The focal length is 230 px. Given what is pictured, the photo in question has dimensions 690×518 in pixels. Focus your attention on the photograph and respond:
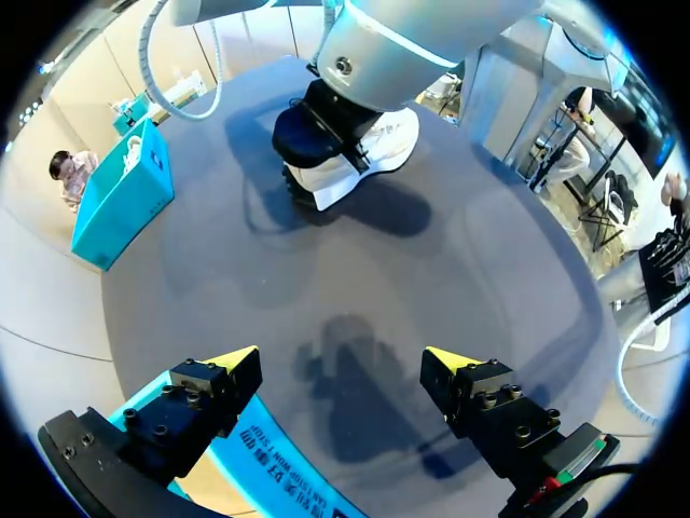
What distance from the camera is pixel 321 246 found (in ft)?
1.090

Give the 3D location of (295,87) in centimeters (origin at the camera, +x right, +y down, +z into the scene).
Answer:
(-14.7, -55.1, 54.6)

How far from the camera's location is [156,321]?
0.301m

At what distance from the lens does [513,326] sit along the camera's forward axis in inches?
10.47

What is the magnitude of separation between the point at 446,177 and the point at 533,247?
21.2cm

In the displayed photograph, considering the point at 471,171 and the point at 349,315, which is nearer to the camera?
the point at 349,315

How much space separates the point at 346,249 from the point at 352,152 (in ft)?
0.447

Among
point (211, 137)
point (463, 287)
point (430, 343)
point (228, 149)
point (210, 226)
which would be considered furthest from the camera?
point (211, 137)

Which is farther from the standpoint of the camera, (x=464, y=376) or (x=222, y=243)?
(x=222, y=243)

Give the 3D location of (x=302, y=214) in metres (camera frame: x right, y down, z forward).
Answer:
(-0.065, -0.080, 0.355)

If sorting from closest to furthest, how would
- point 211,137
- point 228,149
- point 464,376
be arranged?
point 464,376 → point 228,149 → point 211,137

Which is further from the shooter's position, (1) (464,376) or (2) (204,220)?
(2) (204,220)

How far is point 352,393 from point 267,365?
0.117 meters

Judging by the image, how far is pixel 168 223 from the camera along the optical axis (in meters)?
0.379

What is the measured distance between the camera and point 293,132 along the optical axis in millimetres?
191

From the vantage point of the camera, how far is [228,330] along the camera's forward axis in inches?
11.53

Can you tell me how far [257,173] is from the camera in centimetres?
40.2

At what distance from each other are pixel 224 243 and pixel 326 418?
31.0cm

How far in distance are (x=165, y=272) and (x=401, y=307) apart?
418mm

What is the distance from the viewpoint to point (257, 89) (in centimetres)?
57.8

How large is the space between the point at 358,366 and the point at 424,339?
9.2 cm

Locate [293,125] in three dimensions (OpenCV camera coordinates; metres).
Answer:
(-0.048, -0.136, 0.191)

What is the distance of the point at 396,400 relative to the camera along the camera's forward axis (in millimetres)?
247
